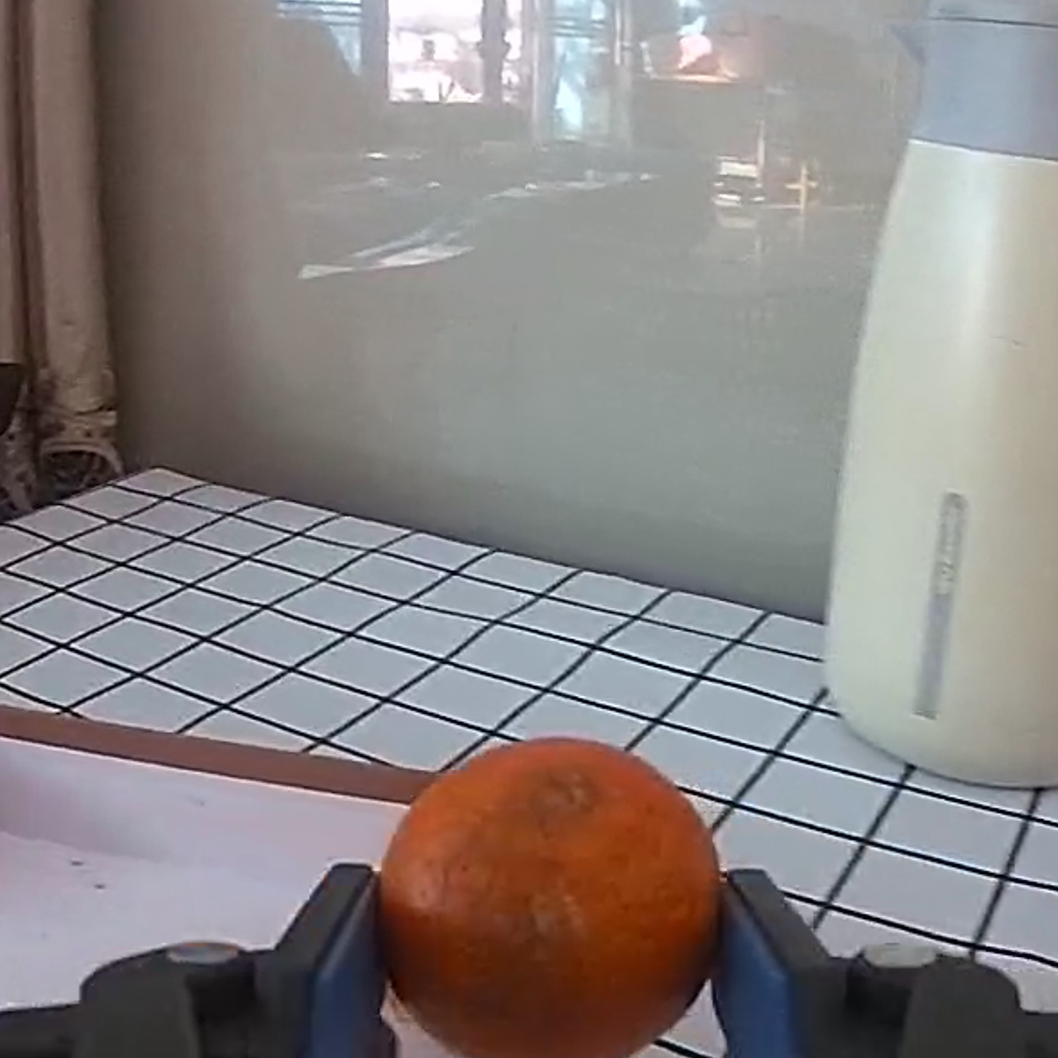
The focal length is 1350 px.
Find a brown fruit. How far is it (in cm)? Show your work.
Pixel: (547, 882)
Opposite edges: (380, 907), (718, 907)
Apparent size = 718 - 380 = 338 px
Actual size ~ 3.4 cm
Depth = focal length * actual size / apparent size = 1350 * 3.4 / 338 = 13.6 cm
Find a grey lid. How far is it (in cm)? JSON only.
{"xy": [977, 4], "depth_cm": 40.0}
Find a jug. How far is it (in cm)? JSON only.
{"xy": [1028, 436], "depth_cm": 42.1}
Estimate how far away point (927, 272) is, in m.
0.433
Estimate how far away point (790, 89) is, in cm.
57.0
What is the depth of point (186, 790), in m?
0.392
